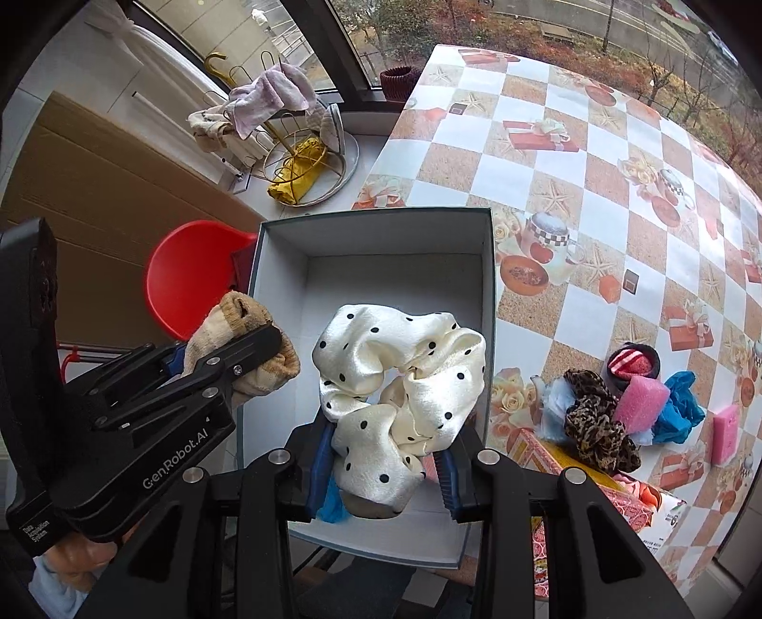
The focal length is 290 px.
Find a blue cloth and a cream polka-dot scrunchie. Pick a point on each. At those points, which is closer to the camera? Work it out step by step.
Blue cloth: at (332, 512), depth ≈ 23.8 cm
Cream polka-dot scrunchie: at (422, 409), depth ≈ 8.4 cm
Compare the depths: 8.4 < 23.8
Closer to the camera: cream polka-dot scrunchie
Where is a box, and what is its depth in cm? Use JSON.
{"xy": [416, 261], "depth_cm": 30.6}
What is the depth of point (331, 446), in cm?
8.8
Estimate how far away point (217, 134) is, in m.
0.549
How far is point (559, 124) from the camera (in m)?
0.273
